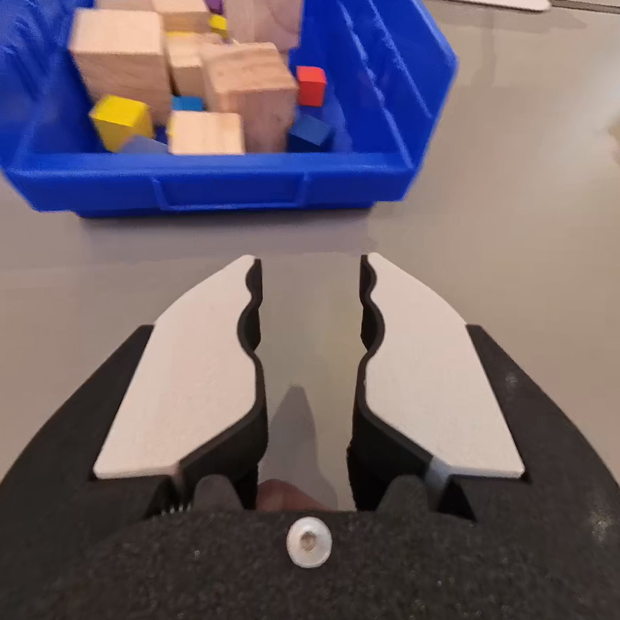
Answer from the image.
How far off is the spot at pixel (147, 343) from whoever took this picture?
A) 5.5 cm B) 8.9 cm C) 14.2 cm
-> B
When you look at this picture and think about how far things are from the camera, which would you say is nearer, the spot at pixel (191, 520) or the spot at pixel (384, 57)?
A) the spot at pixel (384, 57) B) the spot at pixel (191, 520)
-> B
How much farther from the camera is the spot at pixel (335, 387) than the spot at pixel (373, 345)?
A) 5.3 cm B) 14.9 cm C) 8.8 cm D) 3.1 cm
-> C
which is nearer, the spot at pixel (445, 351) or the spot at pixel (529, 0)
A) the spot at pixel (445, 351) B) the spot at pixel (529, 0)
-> A
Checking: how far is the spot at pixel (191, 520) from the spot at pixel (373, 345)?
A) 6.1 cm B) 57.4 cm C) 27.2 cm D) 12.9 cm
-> A
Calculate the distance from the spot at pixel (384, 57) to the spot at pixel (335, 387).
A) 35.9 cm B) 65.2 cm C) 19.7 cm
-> C
